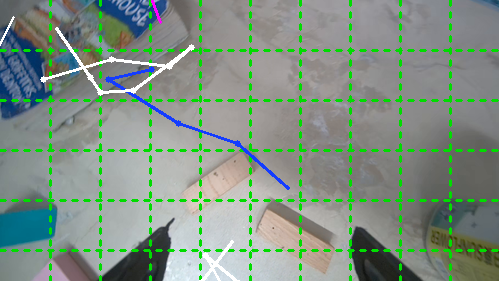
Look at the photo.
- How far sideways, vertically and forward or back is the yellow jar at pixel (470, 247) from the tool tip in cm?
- Right: 17.6 centimetres, down: 5.9 centimetres, forward: 3.5 centimetres
